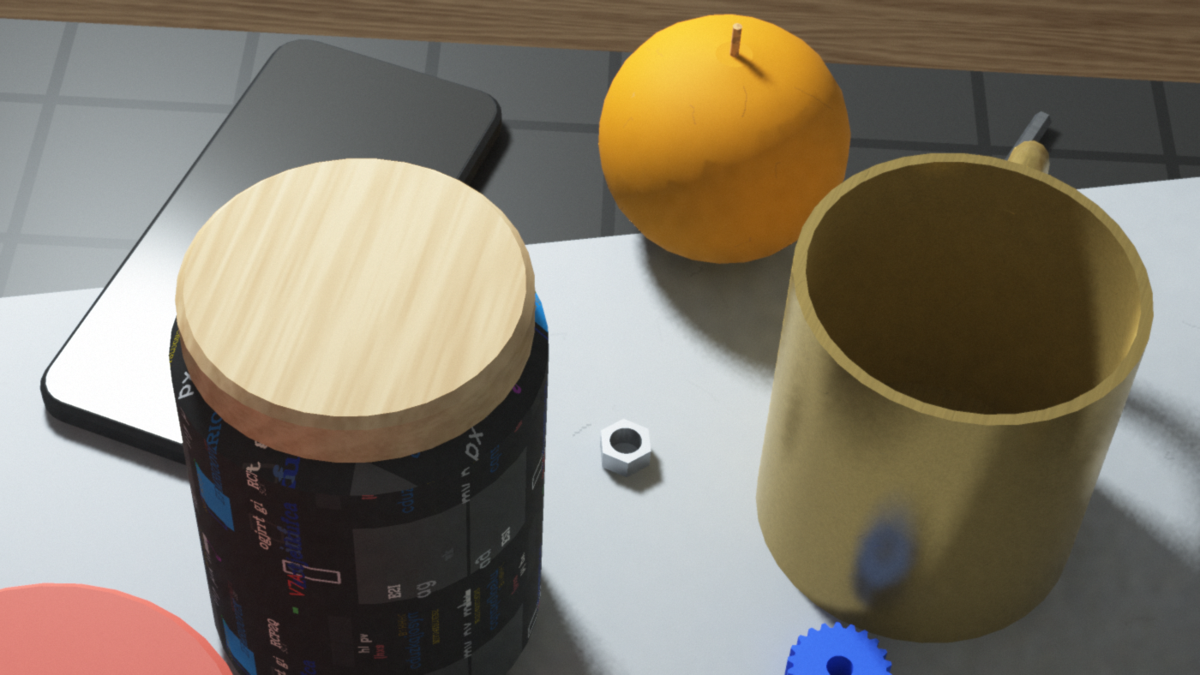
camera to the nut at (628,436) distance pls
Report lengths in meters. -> The z-distance from the camera to the nut at (628,436) is 0.59m.
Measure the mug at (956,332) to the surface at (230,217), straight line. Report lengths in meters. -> The real-world distance between the mug at (956,332) and the surface at (230,217) is approximately 0.21m.
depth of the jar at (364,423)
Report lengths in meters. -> The jar at (364,423) is at a depth of 0.44m.
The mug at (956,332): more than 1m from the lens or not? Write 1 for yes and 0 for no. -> 0
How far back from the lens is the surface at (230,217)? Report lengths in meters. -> Relative to the camera, the surface at (230,217) sits at a depth of 0.47m.
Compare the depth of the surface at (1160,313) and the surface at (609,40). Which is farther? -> Of the surface at (1160,313) and the surface at (609,40), the one with the larger depth is the surface at (609,40).
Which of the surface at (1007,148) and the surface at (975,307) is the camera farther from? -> Ranking the surface at (1007,148) and the surface at (975,307) by depth, the farther comes out as the surface at (1007,148).
